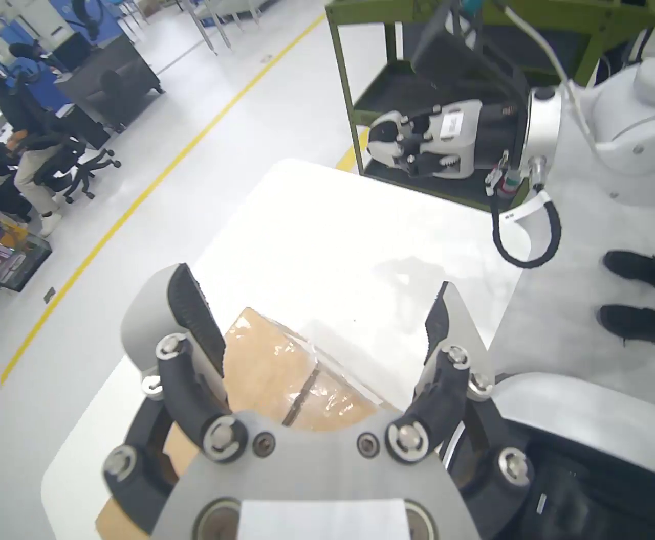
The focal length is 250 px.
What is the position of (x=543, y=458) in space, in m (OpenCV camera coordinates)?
(0.523, 0.430, 0.509)

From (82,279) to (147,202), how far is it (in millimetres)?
734

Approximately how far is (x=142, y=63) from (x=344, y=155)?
2684 mm

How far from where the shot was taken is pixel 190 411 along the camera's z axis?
6.6cm

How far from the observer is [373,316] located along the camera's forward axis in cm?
41.6

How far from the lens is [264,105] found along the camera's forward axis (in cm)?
194.9

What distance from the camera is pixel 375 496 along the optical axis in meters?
0.050

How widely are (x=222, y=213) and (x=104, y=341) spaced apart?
1048mm

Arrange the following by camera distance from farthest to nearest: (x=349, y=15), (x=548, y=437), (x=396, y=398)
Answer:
(x=349, y=15) → (x=548, y=437) → (x=396, y=398)

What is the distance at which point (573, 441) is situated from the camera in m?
0.428

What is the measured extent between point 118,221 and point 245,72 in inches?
72.96

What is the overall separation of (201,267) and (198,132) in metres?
2.080

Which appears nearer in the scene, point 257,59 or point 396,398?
point 396,398

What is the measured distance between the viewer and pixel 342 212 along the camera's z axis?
1.702 ft

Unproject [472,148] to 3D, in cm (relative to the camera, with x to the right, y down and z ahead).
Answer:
(14.1, -11.3, 21.5)

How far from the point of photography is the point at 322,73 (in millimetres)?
1921

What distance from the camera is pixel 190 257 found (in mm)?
1468

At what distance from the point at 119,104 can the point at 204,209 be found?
203.8cm

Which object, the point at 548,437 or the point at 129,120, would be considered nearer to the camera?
the point at 548,437

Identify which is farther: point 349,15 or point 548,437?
point 349,15

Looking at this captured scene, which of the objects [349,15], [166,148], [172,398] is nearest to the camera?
[172,398]

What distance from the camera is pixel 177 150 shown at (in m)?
2.047

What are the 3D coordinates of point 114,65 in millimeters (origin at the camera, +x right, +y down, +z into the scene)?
(-2003, -2047, 2181)
